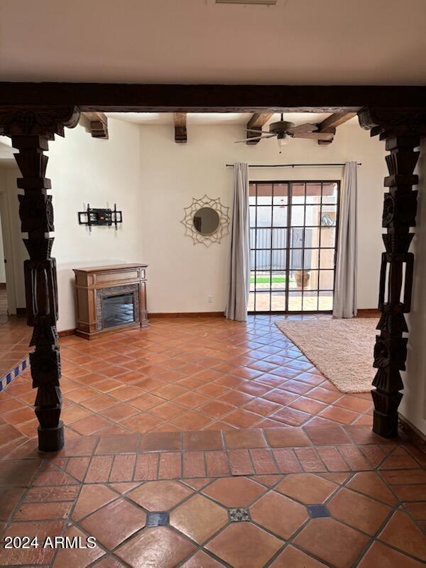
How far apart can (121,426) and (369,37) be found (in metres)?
2.85

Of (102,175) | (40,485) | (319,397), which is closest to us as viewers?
(40,485)

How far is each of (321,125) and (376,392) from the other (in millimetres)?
4824

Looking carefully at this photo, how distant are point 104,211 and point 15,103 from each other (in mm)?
3588

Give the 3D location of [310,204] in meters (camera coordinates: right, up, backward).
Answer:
(1.72, 1.41, -6.54)

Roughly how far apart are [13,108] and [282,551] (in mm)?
2721

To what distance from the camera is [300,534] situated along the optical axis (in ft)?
5.87

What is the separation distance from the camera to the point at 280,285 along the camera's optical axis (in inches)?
264

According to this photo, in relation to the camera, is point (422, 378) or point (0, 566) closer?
point (0, 566)

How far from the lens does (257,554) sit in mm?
1681

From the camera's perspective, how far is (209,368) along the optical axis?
13.2ft

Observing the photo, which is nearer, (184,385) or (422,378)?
(422,378)

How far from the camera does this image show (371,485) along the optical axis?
2.13 meters

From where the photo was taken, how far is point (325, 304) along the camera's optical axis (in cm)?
683

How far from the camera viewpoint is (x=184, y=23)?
1.58 m

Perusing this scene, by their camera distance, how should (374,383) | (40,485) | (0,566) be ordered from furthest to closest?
(374,383), (40,485), (0,566)

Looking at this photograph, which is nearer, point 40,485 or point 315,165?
point 40,485

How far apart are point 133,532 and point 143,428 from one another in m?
1.00

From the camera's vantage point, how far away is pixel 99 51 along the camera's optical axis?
1.81 m

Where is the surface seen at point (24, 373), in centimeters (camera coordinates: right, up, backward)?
(-200, -95, -394)

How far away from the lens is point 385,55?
1.89m

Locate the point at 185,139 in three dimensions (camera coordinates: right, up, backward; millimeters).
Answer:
(-444, 2346, -6039)

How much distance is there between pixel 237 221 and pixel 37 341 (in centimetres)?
432
